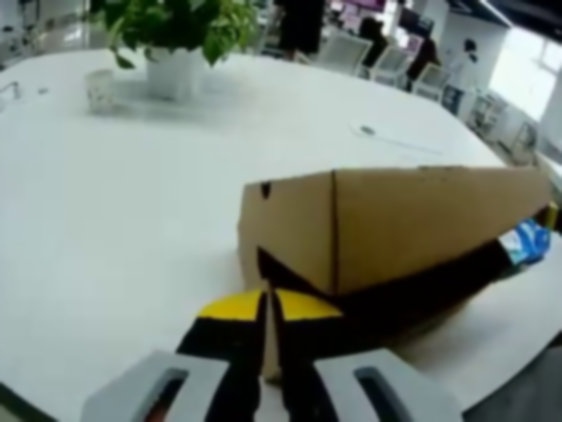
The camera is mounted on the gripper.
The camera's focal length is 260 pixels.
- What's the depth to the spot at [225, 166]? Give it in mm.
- 383 mm
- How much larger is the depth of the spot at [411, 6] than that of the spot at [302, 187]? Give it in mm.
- 4223 mm
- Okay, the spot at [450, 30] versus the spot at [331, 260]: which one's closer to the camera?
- the spot at [331, 260]
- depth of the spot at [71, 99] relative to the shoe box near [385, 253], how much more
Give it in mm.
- 353 mm
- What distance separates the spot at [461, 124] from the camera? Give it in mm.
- 938 mm
